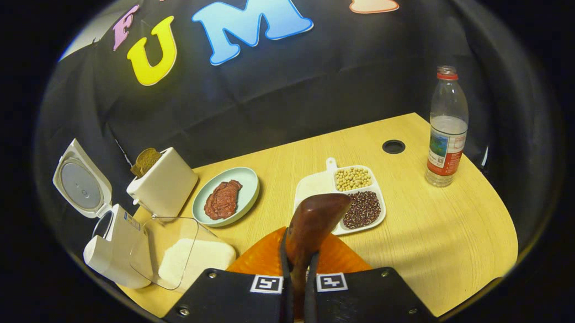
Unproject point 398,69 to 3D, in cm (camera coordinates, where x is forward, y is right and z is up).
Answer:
(35.4, 30.4, 28.5)

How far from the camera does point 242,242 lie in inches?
11.82

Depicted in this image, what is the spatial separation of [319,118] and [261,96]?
186 mm

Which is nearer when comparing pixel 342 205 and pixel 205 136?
pixel 342 205

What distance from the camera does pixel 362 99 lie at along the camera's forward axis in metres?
0.432

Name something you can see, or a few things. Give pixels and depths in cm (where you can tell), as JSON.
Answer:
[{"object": "open rice cooker", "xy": [111, 247]}, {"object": "dark wooden spoon", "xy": [320, 219], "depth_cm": 7.9}, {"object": "clear box", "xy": [185, 255]}, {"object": "water bottle", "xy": [447, 128]}, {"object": "white toaster", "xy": [163, 183], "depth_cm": 41.3}]

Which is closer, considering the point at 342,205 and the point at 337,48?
the point at 342,205

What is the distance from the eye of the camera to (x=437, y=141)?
0.175 metres

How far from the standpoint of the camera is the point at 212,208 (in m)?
0.391

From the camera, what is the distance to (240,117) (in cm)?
52.9

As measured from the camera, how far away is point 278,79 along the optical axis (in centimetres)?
43.8

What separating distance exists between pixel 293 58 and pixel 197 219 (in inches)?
20.63

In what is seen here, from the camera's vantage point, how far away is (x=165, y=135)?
0.606 metres

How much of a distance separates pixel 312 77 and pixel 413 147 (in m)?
0.321

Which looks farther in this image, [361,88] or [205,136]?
[205,136]

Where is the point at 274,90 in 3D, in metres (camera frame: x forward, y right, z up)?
(0.460, -0.038, 0.224)

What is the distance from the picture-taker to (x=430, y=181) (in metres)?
0.218

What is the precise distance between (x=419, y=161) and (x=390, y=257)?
208 millimetres
